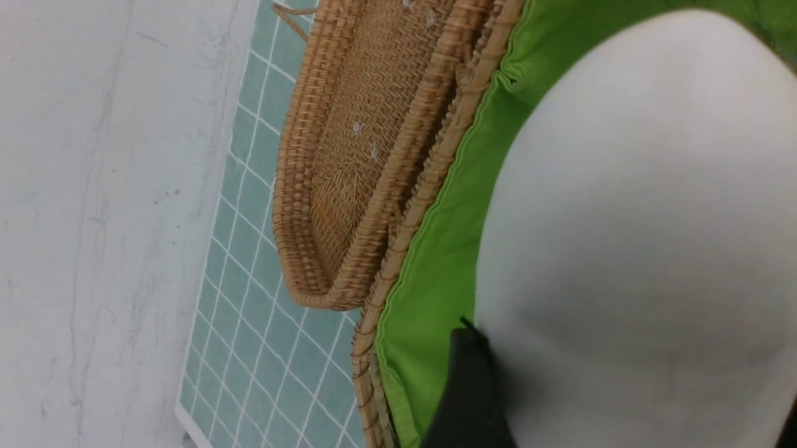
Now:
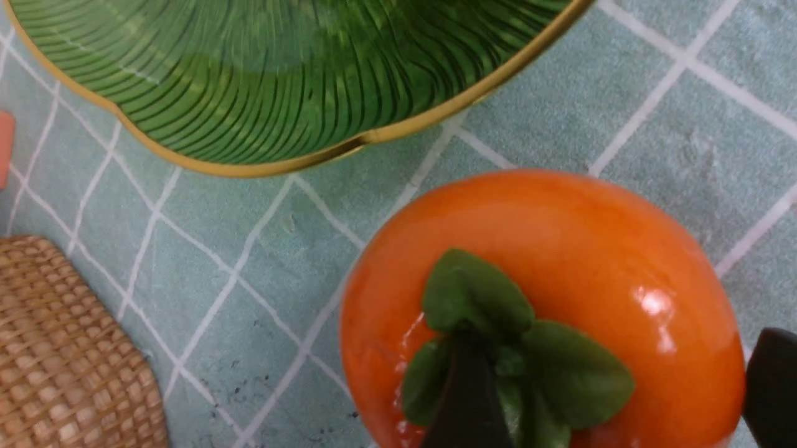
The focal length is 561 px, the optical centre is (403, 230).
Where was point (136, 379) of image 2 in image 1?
out of view
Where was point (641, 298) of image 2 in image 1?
out of view
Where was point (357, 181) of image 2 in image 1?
out of view
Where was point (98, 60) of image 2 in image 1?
out of view
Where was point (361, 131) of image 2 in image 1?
out of view
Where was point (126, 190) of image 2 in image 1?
out of view
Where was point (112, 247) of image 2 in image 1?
out of view
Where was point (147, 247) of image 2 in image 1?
out of view
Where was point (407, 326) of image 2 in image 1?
out of view
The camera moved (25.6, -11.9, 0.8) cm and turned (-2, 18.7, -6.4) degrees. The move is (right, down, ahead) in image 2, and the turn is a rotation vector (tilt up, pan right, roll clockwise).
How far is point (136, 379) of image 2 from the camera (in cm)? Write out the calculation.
Same point in image 1: out of view, so can't triangulate
Depth ≈ 23.2 cm
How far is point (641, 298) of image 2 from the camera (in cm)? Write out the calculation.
Same point in image 1: out of view, so can't triangulate
Depth ≈ 9.5 cm
